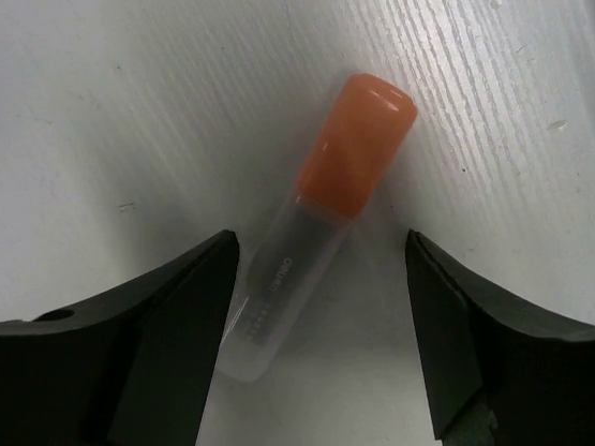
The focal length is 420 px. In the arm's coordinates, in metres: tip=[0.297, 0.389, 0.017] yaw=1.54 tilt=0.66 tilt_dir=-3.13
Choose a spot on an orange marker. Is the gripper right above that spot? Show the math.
Orange marker: pixel (356, 146)
Going straight down, the gripper lands at: (321, 241)
Error right in the picture ≈ 0.012 m
Error up in the picture ≈ 0.035 m
Picture right, in the arm's axes = (cos(yaw), sin(yaw)) = (cos(1.54), sin(1.54)) = (0.031, 1.000)
Picture up, in the arm's axes = (-sin(yaw), cos(yaw)) = (-1.000, 0.031)
Move = error right · picture right + error up · picture up = 0.012 · (0.031, 1.000) + 0.035 · (-1.000, 0.031) = (-0.035, 0.013) m
New position = tip + move = (0.297, 0.389) + (-0.035, 0.013) = (0.262, 0.402) m
Distance to move = √((-0.035)² + 0.013²) = 0.037 m
Lined up (within 0.02 m)? 0.037 ≥ 0.02, so no
